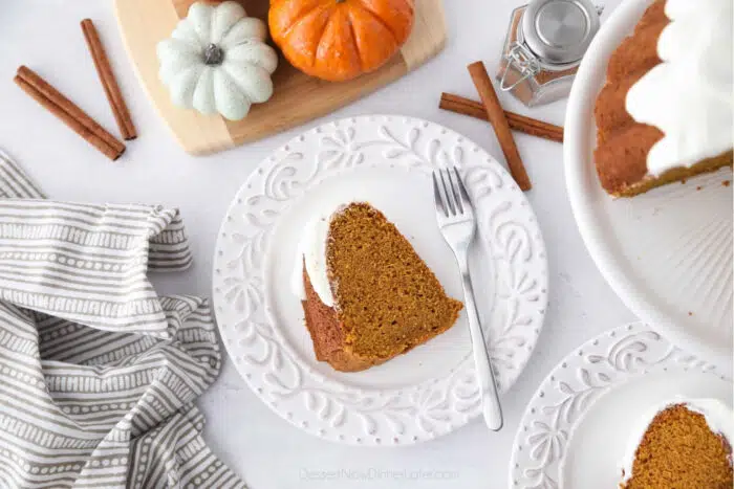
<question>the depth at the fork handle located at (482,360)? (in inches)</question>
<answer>26.7</answer>
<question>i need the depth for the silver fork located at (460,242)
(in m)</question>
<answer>0.695</answer>
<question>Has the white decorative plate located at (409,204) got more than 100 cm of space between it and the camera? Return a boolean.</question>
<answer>False</answer>
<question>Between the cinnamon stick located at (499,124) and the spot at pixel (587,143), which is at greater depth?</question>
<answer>cinnamon stick located at (499,124)</answer>
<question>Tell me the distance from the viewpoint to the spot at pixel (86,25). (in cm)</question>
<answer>73.2</answer>
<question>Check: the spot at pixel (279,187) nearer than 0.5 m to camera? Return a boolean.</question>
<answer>False</answer>
